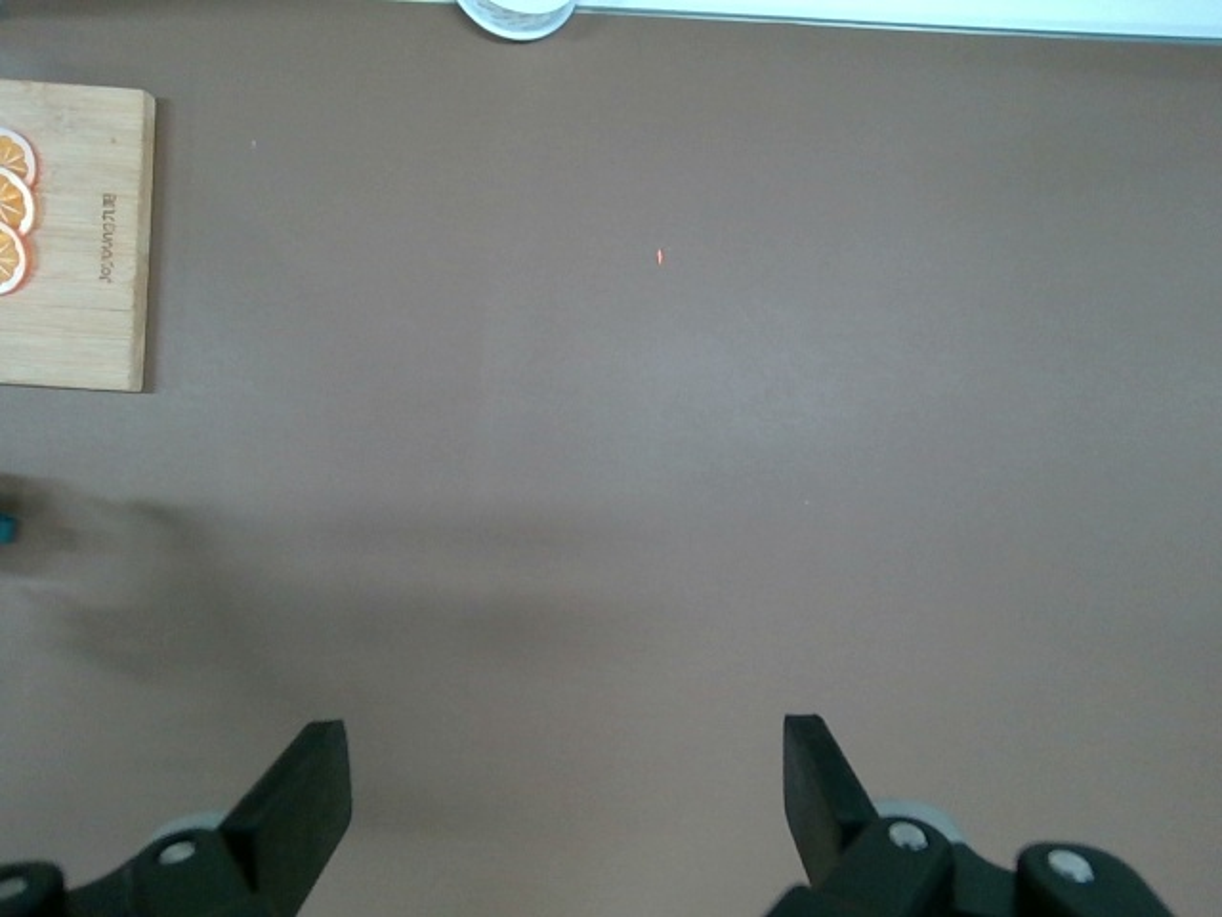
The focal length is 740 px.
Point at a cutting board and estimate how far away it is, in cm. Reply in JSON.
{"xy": [73, 306], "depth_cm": 58.2}
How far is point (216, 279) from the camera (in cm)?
59.5
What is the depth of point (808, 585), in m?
0.60
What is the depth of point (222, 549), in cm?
60.3
